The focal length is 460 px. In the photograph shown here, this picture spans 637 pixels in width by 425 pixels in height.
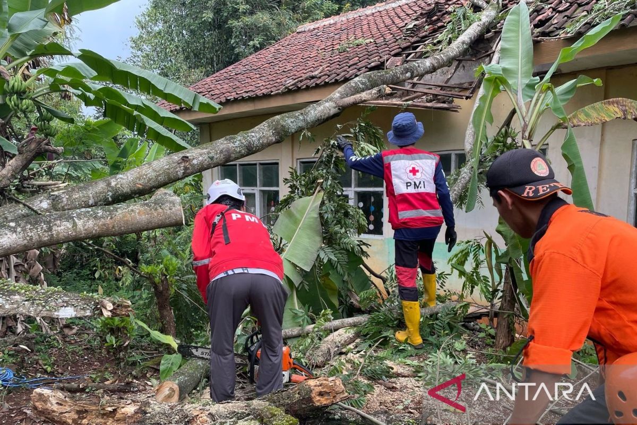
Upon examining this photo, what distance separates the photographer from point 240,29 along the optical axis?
1530 centimetres

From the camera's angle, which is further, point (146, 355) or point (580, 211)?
point (146, 355)

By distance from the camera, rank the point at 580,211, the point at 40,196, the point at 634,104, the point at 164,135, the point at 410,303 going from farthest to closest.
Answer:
the point at 164,135 > the point at 410,303 > the point at 634,104 > the point at 40,196 > the point at 580,211

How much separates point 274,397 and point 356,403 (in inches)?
33.1

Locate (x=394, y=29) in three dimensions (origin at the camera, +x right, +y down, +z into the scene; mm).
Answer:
(1519, -3672, 9242)

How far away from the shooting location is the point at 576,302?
57.1 inches

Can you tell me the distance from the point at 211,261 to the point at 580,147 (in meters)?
5.06

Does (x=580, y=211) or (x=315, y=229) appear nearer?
(x=580, y=211)

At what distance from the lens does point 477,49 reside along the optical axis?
22.1 feet

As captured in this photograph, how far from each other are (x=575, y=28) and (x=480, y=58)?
1.43 metres

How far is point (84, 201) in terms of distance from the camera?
9.20 feet

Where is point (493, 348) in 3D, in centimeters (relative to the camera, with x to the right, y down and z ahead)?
(171, 133, 451)

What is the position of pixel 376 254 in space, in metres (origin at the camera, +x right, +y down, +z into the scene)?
(1.06, 0.77, 8.44)

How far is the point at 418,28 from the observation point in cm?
837

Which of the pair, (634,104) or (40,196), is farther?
(634,104)

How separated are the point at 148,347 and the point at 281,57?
8436 millimetres

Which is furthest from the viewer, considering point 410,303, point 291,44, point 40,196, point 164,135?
point 291,44

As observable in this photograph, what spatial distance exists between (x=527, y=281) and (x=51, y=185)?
12.7 ft

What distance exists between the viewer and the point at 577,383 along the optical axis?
1895mm

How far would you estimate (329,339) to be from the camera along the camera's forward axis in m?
4.59

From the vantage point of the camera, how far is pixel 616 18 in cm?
388

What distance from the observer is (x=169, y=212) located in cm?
273

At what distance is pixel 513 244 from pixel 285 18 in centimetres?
1408
